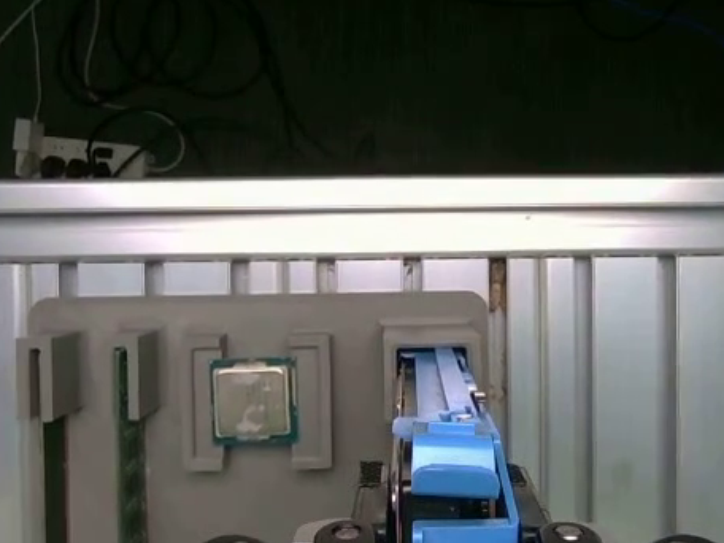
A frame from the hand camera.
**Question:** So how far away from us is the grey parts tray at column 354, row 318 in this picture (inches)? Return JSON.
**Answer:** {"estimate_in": 11.4}

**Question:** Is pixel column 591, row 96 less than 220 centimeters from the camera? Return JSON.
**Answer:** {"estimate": true}

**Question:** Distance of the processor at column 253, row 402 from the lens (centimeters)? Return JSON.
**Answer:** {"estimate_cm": 27.9}

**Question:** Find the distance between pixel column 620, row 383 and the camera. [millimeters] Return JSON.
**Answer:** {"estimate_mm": 290}

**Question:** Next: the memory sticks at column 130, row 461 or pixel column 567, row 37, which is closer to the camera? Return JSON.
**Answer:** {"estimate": "memory sticks at column 130, row 461"}

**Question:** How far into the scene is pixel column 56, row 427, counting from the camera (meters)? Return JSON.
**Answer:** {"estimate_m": 0.288}

